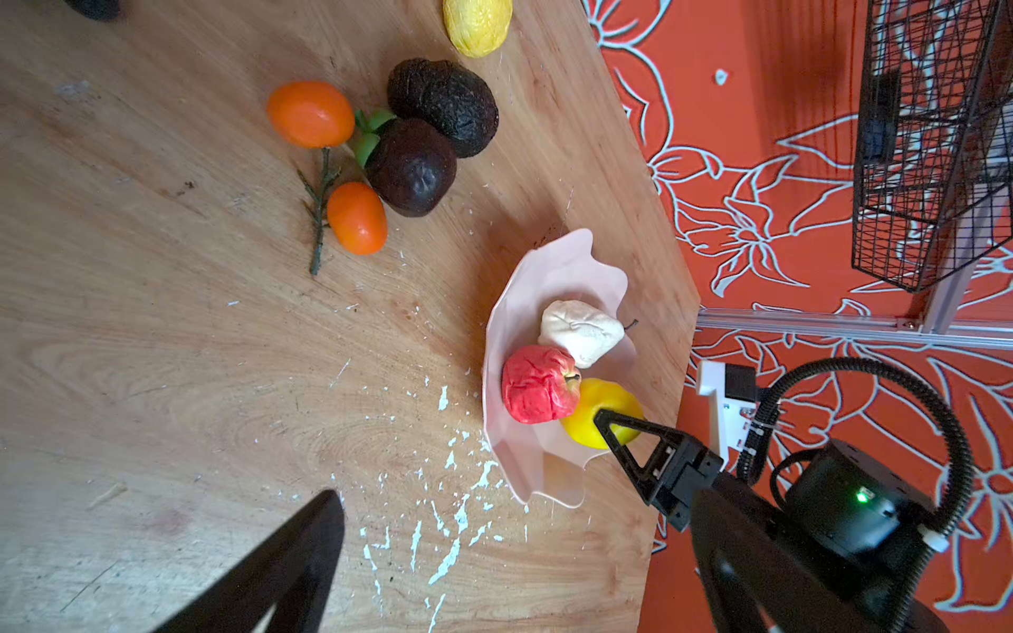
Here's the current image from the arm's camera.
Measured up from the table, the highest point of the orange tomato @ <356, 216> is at 0.038 metres.
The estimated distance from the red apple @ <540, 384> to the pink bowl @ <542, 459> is 0.100 metres.
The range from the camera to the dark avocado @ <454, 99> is 0.245 metres.
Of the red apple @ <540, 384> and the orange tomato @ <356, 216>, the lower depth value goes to the orange tomato.
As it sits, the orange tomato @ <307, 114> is 0.042 metres tall.
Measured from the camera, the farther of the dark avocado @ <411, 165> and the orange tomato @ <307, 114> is the dark avocado.
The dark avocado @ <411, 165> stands 0.060 metres high.
